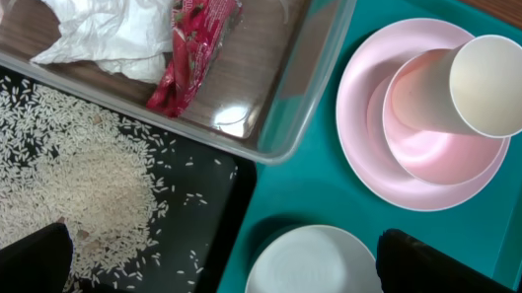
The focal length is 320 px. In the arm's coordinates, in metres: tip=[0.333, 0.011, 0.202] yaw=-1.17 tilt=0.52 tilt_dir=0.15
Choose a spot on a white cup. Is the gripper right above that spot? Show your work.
White cup: pixel (477, 88)
Going straight down, the gripper lands at: (194, 173)
Gap right in the picture ≈ 0.228 m
Gap up in the picture ≈ 0.076 m
Picture right, in the arm's axes = (cos(yaw), sin(yaw)) = (cos(-1.17), sin(-1.17)) = (0.390, -0.921)
Picture up, in the arm's axes = (-sin(yaw), cos(yaw)) = (0.921, 0.390)
Move = gap right × picture right + gap up × picture up = 0.228 × (0.390, -0.921) + 0.076 × (0.921, 0.390) = (0.159, -0.180) m
Goal = tip + move = (0.333, 0.011) + (0.159, -0.180) = (0.492, -0.169) m
Distance to move = √(0.159² + (-0.180)²) = 0.240 m
Lined up (within 0.02 m)? 0.240 ≥ 0.02, so no
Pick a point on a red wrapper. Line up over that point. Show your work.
Red wrapper: pixel (196, 43)
Going straight down, the gripper lands at: (194, 173)
Gap right in the picture ≈ -0.002 m
Gap up in the picture ≈ 0.105 m
Picture right, in the arm's axes = (cos(yaw), sin(yaw)) = (cos(-1.17), sin(-1.17)) = (0.390, -0.921)
Picture up, in the arm's axes = (-sin(yaw), cos(yaw)) = (0.921, 0.390)
Move = gap right × picture right + gap up × picture up = -0.002 × (0.390, -0.921) + 0.105 × (0.921, 0.390) = (0.096, 0.043) m
Goal = tip + move = (0.333, 0.011) + (0.096, 0.043) = (0.429, 0.054) m
Distance to move = √(0.096² + 0.043²) = 0.105 m
Lined up before moving (within 0.02 m)? 0.105 ≥ 0.02, so no
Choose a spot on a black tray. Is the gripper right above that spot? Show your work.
Black tray: pixel (205, 207)
Going straight down, the gripper lands at: (194, 173)
Gap right in the picture ≈ 0.011 m
Gap up in the picture ≈ -0.032 m
Picture right, in the arm's axes = (cos(yaw), sin(yaw)) = (cos(-1.17), sin(-1.17)) = (0.390, -0.921)
Picture up, in the arm's axes = (-sin(yaw), cos(yaw)) = (0.921, 0.390)
Move = gap right × picture right + gap up × picture up = 0.011 × (0.390, -0.921) + (-0.032) × (0.921, 0.390) = (-0.025, -0.023) m
Goal = tip + move = (0.333, 0.011) + (-0.025, -0.023) = (0.308, -0.012) m
Distance to move = √((-0.025)² + (-0.023)²) = 0.034 m
Lined up (within 0.02 m)? 0.034 ≥ 0.02, so no
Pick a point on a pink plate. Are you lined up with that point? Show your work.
Pink plate: pixel (373, 167)
Going straight down, the gripper lands at: (194, 173)
Gap right in the picture ≈ 0.173 m
Gap up in the picture ≈ 0.007 m
Picture right, in the arm's axes = (cos(yaw), sin(yaw)) = (cos(-1.17), sin(-1.17)) = (0.390, -0.921)
Picture up, in the arm's axes = (-sin(yaw), cos(yaw)) = (0.921, 0.390)
Move = gap right × picture right + gap up × picture up = 0.173 × (0.390, -0.921) + 0.007 × (0.921, 0.390) = (0.074, -0.157) m
Goal = tip + move = (0.333, 0.011) + (0.074, -0.157) = (0.407, -0.146) m
Distance to move = √(0.074² + (-0.157)²) = 0.174 m
Lined up (within 0.02 m)? 0.174 ≥ 0.02, so no
